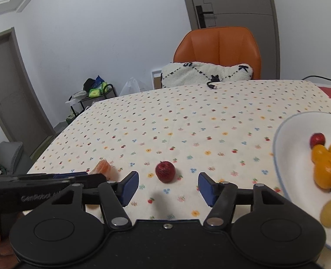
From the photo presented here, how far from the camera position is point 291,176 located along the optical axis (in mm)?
129

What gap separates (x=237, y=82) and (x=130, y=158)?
13.38 inches

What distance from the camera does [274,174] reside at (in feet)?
0.500

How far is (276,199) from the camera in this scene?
2.58 inches

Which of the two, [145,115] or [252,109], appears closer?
[252,109]

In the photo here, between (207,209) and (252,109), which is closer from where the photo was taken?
(207,209)

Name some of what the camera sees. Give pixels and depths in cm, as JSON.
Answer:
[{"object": "small red fruit", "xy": [165, 171], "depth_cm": 18.1}, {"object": "white plate", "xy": [294, 179], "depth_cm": 12.9}]

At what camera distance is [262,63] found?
1.313m

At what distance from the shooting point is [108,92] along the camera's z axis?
170.4 cm

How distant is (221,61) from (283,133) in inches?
29.04

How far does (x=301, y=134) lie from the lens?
0.157m

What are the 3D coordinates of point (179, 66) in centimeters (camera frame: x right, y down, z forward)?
(6.8, -33.5, 75.8)

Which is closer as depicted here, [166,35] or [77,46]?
[166,35]

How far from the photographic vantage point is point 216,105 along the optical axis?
312 millimetres

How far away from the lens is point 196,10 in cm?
115.1

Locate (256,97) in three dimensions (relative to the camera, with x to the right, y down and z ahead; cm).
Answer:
(19.4, -8.2, 30.6)

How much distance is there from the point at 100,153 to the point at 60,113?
2.597m

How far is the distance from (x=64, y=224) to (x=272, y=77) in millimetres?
1867
